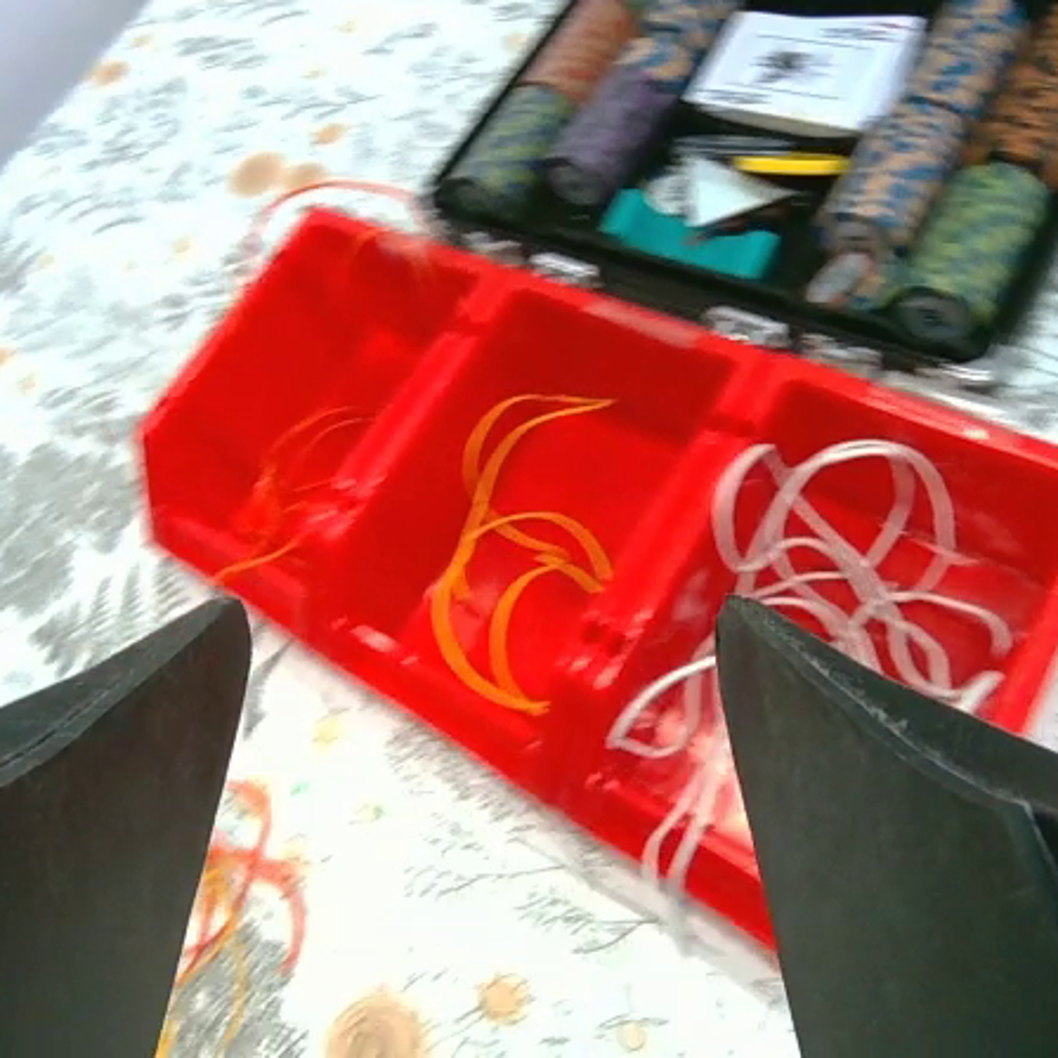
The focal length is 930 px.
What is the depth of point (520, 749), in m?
0.335
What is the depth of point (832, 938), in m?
0.101
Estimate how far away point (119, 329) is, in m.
0.581
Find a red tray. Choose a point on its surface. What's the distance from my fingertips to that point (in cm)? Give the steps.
Where the fingertips would meet: at (481, 621), depth ≈ 14.9 cm
Red tray: at (360, 360), depth ≈ 49.8 cm
Ahead = object depth − fingertip depth = 49.8 − 14.9 = 34.9 cm
Right of the fingertips ≈ -6.8 cm
Down from the fingertips ≈ -9.5 cm
Total distance = √(ahead² + right² + down²) = √(34.9² + (-6.8)² + (-9.5)²) = 36.8 cm
